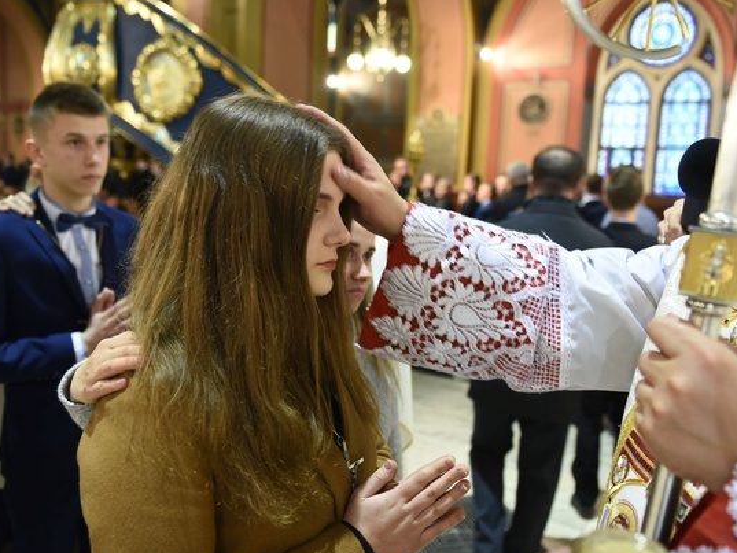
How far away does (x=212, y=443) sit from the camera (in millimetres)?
1062

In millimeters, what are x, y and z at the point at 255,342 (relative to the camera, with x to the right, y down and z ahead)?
(-181, 106, 1138)

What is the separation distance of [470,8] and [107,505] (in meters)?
11.3

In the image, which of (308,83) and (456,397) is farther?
(308,83)

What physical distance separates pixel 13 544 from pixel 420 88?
34.5ft

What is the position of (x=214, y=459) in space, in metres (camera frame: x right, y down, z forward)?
(-0.23, 0.28, 1.07)

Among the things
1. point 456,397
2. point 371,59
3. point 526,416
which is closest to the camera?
point 526,416

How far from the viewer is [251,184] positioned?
115cm

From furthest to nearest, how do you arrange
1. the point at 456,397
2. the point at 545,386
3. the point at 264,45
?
the point at 264,45 → the point at 456,397 → the point at 545,386

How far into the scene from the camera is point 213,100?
4.08 ft

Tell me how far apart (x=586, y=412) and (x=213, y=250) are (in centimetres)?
352

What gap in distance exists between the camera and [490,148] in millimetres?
12119

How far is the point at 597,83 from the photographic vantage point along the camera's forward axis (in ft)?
39.2

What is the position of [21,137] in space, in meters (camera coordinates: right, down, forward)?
(-8.62, -3.44, 17.56)

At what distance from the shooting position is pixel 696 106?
11804 mm

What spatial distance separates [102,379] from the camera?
1.11m

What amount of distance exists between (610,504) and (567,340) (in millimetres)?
282

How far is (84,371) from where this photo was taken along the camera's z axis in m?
1.19

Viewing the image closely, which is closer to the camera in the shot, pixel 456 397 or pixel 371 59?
pixel 456 397

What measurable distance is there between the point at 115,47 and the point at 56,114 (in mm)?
4812

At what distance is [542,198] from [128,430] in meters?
2.91

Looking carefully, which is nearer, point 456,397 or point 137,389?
point 137,389

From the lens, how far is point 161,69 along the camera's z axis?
6.50 m
